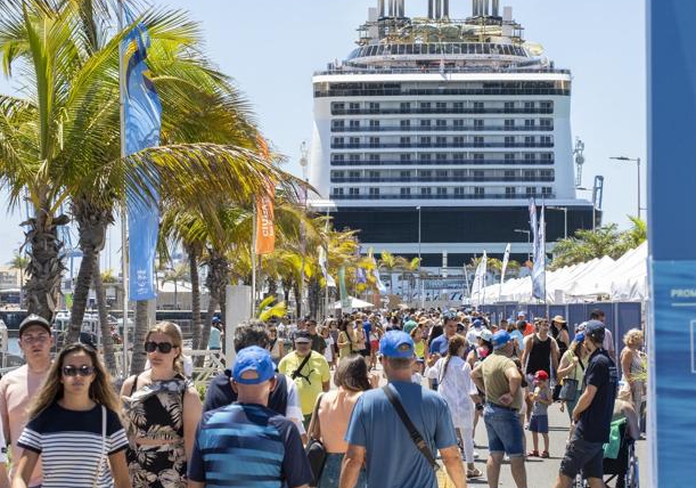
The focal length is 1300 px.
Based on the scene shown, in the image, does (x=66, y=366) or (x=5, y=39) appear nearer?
(x=66, y=366)

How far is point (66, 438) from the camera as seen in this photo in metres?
5.63

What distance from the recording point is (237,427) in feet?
16.9

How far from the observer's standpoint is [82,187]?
570 inches

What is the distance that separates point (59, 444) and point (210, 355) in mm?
15801

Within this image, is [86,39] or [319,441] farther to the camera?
[86,39]

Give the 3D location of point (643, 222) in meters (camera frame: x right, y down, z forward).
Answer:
(12.77, -0.91, 56.11)

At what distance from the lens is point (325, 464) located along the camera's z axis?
8.17 m

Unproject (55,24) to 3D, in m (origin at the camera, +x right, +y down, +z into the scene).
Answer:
(-3.35, -2.51, 14.85)

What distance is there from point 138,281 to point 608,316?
14.6 metres

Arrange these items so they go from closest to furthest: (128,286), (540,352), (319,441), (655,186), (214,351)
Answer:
1. (655,186)
2. (319,441)
3. (128,286)
4. (540,352)
5. (214,351)

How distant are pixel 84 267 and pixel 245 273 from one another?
30999mm

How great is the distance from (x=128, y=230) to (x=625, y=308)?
1292cm

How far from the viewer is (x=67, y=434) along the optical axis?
18.5 ft

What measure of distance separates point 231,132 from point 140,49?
488 centimetres

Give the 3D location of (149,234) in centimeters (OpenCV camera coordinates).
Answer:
(-207, -10, 1357)

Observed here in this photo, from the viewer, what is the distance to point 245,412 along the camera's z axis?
520 cm

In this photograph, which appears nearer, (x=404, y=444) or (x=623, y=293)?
(x=404, y=444)

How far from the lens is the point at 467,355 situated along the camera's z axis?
1742 centimetres

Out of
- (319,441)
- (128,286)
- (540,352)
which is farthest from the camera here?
(540,352)

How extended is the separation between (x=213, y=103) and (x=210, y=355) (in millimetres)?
5166

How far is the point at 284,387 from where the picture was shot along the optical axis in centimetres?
710

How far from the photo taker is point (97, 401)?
229 inches
